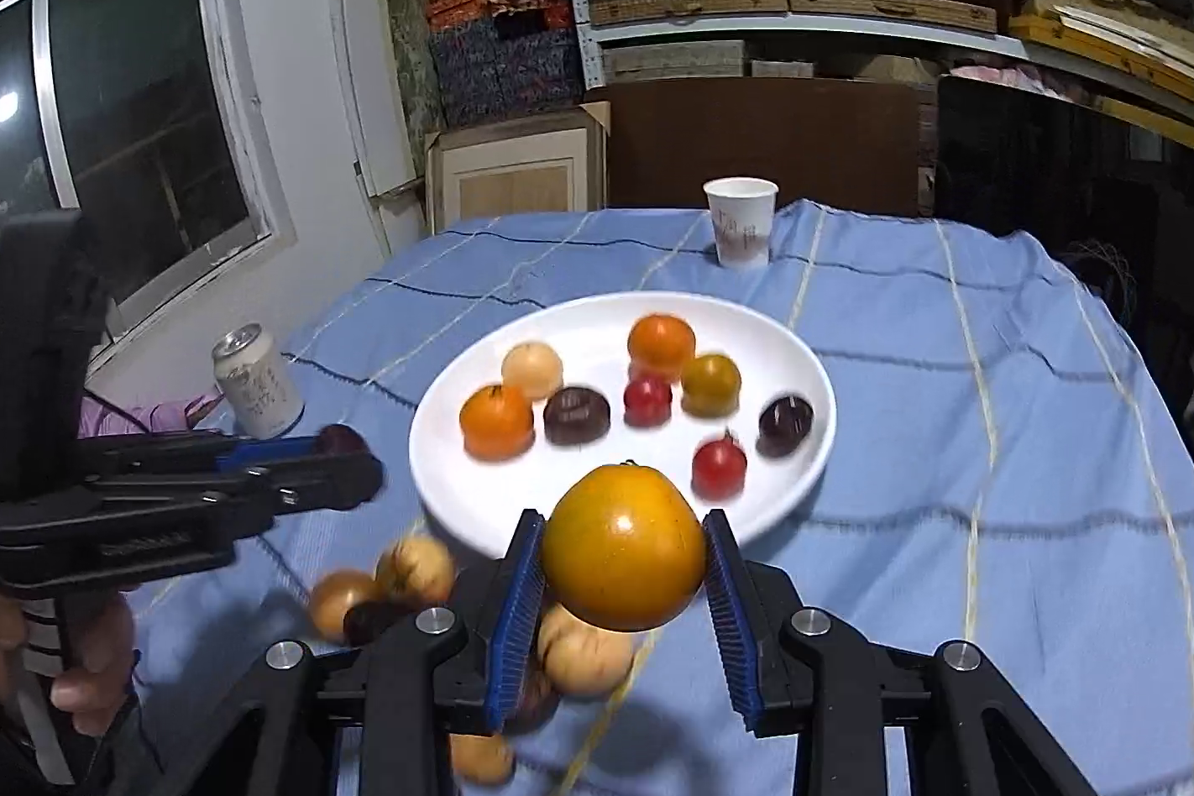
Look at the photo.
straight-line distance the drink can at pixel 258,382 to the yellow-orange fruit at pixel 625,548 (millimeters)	391
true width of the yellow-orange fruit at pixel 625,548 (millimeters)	37
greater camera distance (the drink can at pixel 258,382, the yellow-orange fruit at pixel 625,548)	drink can
